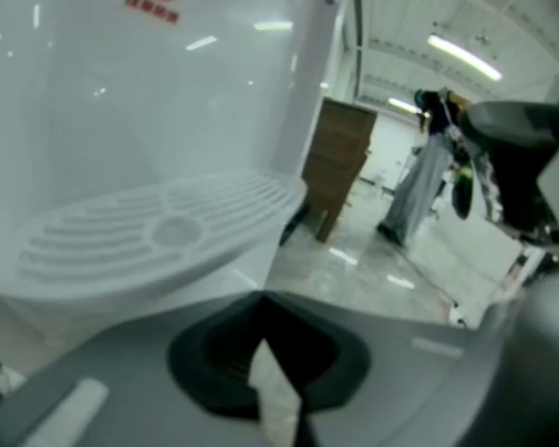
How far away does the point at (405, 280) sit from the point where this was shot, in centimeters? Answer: 90.7
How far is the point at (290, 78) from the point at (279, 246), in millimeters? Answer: 749
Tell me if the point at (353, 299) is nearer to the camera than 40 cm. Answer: No
